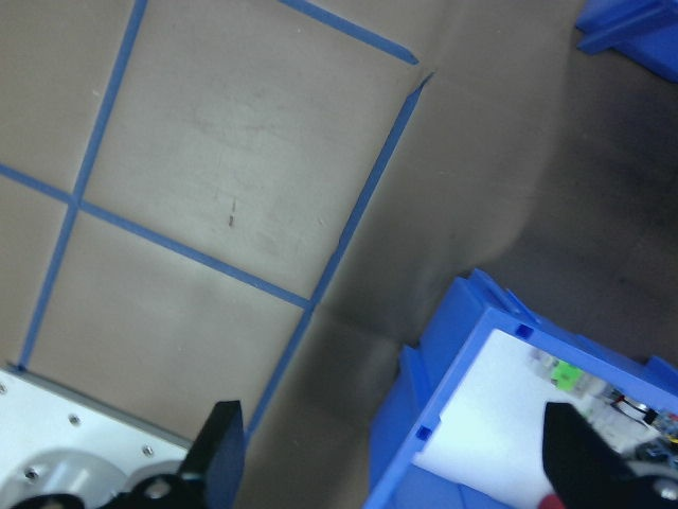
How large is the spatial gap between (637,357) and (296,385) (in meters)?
0.310

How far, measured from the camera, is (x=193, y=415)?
0.472 meters

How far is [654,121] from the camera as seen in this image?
0.394 m

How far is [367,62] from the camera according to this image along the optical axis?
1.292 feet

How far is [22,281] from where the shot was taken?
0.448m

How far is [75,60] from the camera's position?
0.403 metres

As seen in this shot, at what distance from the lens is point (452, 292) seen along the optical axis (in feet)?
1.362

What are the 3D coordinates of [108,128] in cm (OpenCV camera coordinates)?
(-19.9, -10.7, 41.5)

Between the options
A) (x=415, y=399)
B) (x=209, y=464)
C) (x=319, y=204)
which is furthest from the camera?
(x=319, y=204)

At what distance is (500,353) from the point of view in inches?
16.96

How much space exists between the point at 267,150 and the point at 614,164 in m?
0.288

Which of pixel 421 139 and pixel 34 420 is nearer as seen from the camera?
pixel 421 139

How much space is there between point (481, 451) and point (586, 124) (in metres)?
0.299

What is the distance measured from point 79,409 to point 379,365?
0.292 m

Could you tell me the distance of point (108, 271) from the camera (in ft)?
1.453

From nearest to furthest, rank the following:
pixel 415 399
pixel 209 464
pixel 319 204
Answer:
pixel 209 464 < pixel 415 399 < pixel 319 204

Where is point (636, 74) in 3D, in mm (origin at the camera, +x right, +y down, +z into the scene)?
(232, -143, 387)

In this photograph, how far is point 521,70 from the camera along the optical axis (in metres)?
0.390

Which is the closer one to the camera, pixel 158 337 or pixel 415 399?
pixel 415 399

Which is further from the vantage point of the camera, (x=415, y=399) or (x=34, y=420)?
(x=34, y=420)

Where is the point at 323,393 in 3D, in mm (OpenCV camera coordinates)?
(-19, 131, 461)

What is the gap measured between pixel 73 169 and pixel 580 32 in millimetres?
432

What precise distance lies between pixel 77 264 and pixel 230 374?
0.170 meters
